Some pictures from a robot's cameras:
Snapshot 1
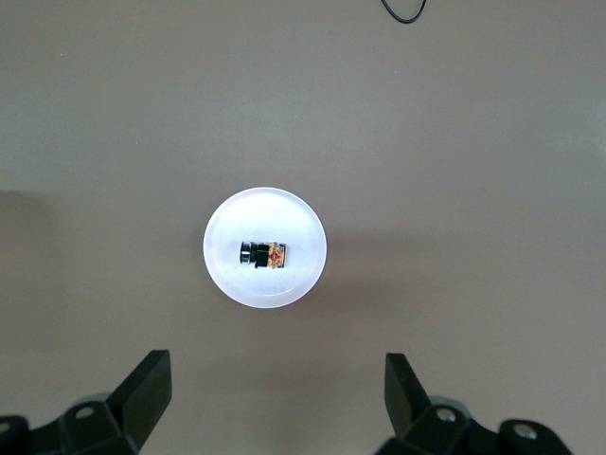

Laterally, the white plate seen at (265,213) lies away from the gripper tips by 0.046 m to the left.
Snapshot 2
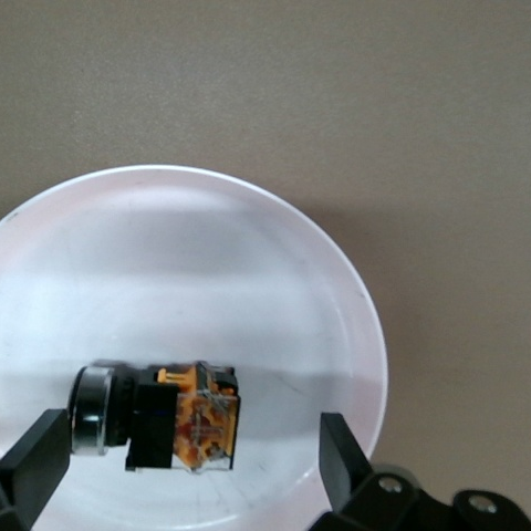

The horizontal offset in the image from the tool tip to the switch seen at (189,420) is 0.003 m to the left.
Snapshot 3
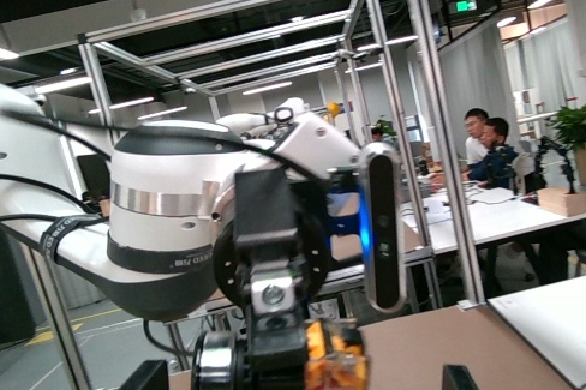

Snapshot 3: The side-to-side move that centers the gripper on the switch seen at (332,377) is 0.007 m to the right.
